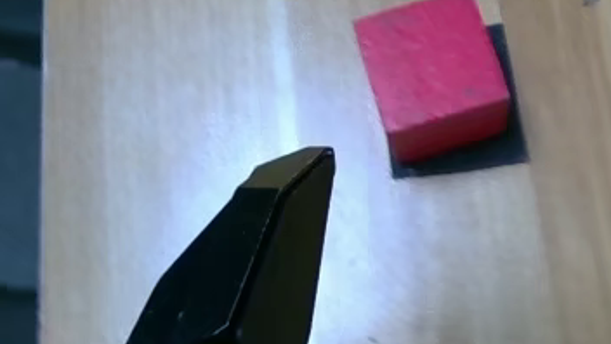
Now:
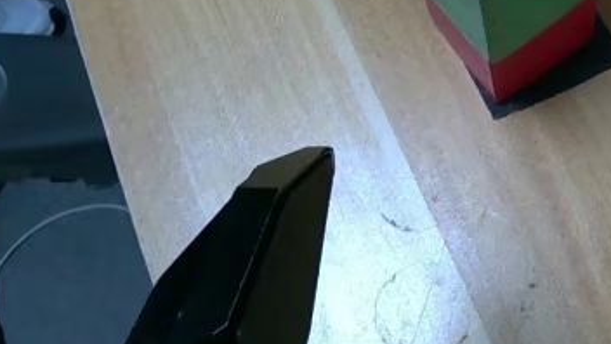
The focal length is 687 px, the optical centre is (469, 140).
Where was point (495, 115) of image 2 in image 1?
[398, 176]
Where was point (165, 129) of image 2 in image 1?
[103, 92]
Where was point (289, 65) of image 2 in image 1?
[232, 68]
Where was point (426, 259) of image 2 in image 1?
hidden
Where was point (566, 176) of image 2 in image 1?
[440, 252]
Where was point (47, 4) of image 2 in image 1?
out of view
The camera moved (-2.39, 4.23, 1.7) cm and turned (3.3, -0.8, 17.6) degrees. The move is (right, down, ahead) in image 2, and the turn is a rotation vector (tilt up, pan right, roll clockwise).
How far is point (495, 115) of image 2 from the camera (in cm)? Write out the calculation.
Same point in image 1: (398, 176)
Lens distortion: small
Without the rotation = (398, 176) rotated by (-3.3, 0.8, -17.6) degrees = (427, 234)
Disparity in y = 234 - 115 = 119 px
Pixels from centre = 234 - 140 = 94 px
Depth = (focal length × move down - pixels from centre × move ahead) / disparity = (687 × 4.23 - 94 × 1.7) / 119 = (2906.01 - 159.8) / 119 = 2746.21 / 119 = 23.1 cm
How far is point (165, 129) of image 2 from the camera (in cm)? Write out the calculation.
Same point in image 1: (103, 92)
Lens distortion: small
Without the rotation = (103, 92) rotated by (-3.3, 0.8, -17.6) degrees = (123, 242)
Disparity in y = 242 - 129 = 113 px
Pixels from centre = 242 - 140 = 102 px
Depth = (focal length × move down - pixels from centre × move ahead) / disparity = (687 × 4.23 - 102 × 1.7) / 113 = (2906.01 - 173.4) / 113 = 2732.61 / 113 = 24.2 cm
